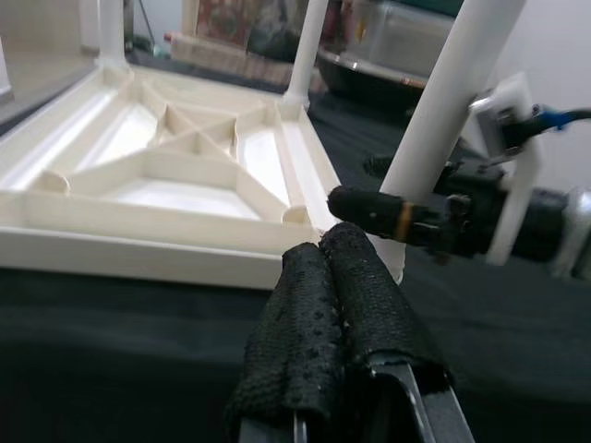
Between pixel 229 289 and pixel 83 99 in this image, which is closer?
pixel 229 289

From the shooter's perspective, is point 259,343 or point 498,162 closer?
point 259,343

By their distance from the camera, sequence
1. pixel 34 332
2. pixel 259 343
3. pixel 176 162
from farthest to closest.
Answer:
1. pixel 176 162
2. pixel 34 332
3. pixel 259 343

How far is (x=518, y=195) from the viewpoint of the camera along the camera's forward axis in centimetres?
21.3

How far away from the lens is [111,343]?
0.196 m

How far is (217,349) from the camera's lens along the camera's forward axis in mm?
206

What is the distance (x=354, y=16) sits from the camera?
0.921m

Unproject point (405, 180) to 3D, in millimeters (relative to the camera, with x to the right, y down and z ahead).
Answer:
(72, -27, 250)

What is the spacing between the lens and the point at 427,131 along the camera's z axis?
23.6 centimetres

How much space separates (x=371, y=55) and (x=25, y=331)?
0.870 metres

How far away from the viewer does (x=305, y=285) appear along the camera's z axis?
0.070 meters

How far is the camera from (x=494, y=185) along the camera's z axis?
0.738 feet

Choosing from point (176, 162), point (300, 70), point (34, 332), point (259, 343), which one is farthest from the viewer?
point (300, 70)

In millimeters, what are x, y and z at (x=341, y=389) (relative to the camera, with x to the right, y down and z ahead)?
(6, 24, 54)

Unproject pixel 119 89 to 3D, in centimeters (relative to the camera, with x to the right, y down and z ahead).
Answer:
(-21.2, -15.6, 44.7)

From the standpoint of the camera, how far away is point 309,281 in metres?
0.071

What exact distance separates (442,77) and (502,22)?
0.129 feet

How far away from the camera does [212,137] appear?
0.415m

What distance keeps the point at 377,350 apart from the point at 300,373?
0.012m

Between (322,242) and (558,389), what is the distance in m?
0.281

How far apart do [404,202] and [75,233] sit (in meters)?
0.199

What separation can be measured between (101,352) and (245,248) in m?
0.097

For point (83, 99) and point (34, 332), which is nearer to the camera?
point (34, 332)
